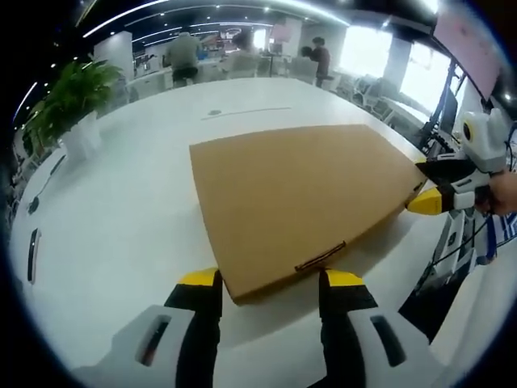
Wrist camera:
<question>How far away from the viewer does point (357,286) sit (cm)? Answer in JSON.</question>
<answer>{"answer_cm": 7.8}</answer>
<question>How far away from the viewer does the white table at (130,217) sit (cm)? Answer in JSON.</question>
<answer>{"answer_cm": 19.9}</answer>
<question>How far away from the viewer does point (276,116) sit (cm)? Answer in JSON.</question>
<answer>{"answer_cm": 44.7}</answer>
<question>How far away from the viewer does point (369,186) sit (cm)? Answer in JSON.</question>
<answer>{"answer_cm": 14.6}</answer>
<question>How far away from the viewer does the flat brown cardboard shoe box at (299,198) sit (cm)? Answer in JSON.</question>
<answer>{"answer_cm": 13.0}</answer>
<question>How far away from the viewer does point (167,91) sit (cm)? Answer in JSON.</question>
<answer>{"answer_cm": 71.3}</answer>
